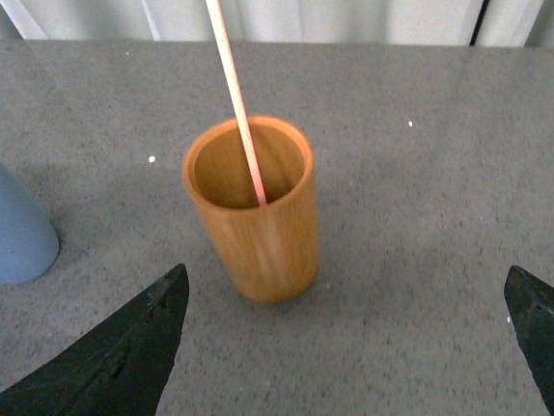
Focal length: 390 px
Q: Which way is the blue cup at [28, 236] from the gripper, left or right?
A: Left.
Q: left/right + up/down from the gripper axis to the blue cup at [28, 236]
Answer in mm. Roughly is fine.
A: 230 millimeters left and 114 millimeters down.
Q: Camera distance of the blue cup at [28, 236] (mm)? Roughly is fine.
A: Approximately 301 millimeters.
